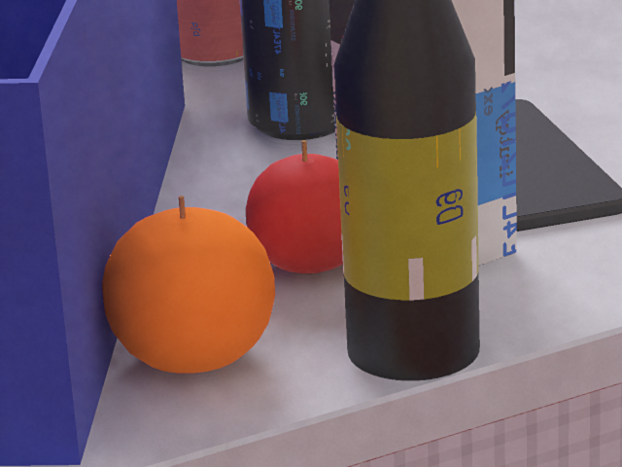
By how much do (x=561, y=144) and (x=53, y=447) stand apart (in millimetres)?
382

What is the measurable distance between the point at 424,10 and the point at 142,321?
7.11 inches

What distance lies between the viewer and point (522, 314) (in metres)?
0.979

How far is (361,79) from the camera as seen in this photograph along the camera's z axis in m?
0.875

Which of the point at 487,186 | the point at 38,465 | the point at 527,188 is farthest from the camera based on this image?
the point at 527,188

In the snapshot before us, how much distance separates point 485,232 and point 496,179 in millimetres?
27

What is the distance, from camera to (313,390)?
3.031 ft

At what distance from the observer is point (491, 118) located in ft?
3.276

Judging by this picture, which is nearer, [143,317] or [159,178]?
[143,317]

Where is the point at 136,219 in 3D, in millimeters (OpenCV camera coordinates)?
(-86, -7, 1043)

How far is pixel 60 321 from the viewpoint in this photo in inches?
33.40

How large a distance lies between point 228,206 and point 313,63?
0.105m

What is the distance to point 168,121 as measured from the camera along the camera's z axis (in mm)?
1166

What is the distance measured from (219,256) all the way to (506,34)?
18.4 centimetres

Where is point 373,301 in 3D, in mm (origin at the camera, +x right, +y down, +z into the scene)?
(27, 29, 917)

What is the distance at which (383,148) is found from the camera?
0.882 m

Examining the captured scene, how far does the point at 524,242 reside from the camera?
1.048 m

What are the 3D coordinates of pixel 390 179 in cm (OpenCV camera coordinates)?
(3.3, -2.3, 88.7)

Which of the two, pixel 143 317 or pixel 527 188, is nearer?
pixel 143 317

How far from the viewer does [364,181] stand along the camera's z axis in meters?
0.894

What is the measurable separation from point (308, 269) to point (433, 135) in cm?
15.3

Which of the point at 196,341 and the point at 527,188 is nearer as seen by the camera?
the point at 196,341

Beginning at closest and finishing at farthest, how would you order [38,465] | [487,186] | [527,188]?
[38,465]
[487,186]
[527,188]
